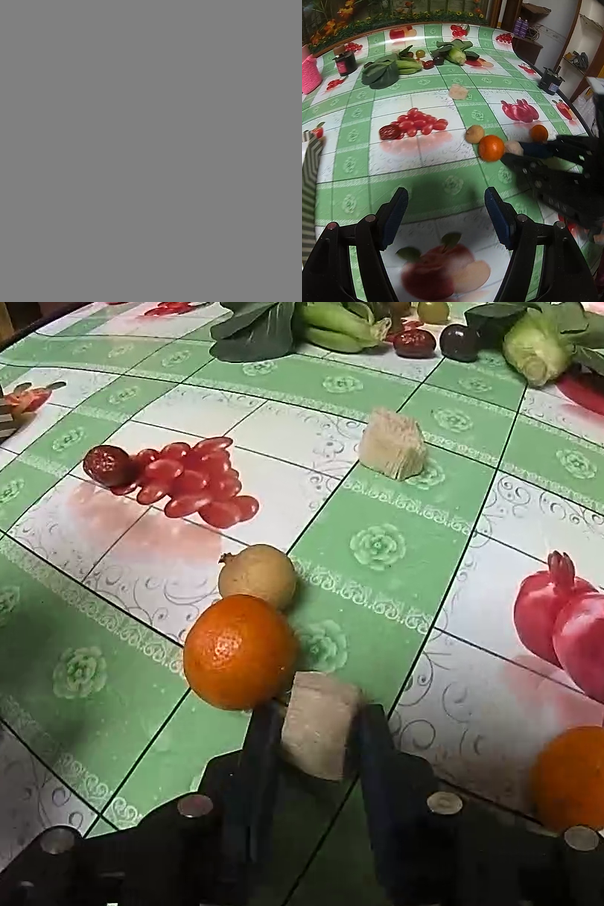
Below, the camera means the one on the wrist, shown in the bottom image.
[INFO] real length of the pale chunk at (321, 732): 2.6 cm
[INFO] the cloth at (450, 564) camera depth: 16.3 cm
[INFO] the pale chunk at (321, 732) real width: 1.7 cm
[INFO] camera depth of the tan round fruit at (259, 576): 13.6 cm
